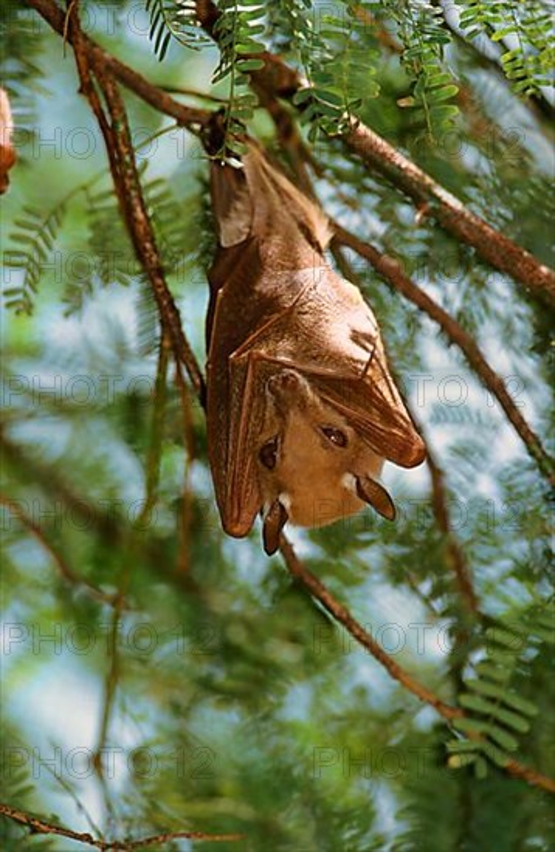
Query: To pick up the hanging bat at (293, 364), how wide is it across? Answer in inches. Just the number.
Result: 2.9
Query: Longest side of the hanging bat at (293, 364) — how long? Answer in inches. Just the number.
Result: 6.3
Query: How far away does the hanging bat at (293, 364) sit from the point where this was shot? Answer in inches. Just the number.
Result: 34.6
